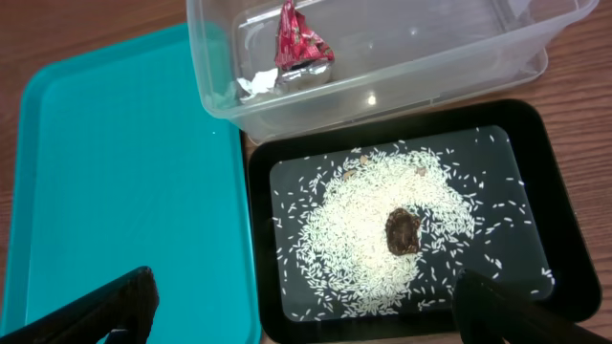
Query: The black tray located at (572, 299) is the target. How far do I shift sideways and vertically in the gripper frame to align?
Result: It's 22.3 cm to the right and 13.3 cm down in the gripper's frame.
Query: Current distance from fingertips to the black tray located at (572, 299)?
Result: My estimate: 28.5 cm.
